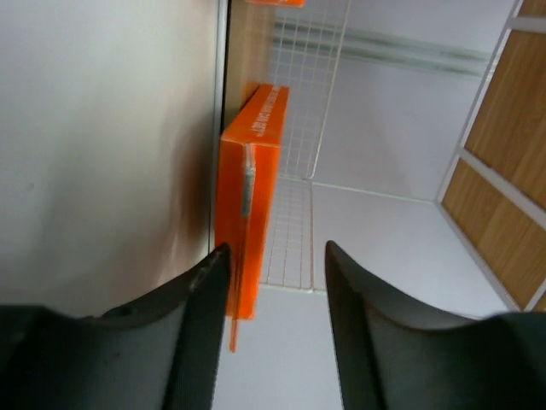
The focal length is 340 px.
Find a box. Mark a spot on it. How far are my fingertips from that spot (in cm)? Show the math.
Where the fingertips would meet: pixel (274, 248), depth ≈ 14.9 cm
Box: pixel (249, 158), depth ≈ 13.1 cm
Forward = object depth - fingertip depth = 13.1 - 14.9 = -1.8 cm
Right of the fingertips ≈ -0.9 cm
Down from the fingertips ≈ -3.7 cm
Total distance = √(forward² + right² + down²) = √((-1.8)² + (-0.9)² + (-3.7)²) = 4.2 cm
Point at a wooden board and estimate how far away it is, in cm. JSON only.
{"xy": [508, 241], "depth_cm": 29.4}
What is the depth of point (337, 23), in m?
0.484
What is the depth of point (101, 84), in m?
0.065
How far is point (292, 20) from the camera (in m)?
0.476
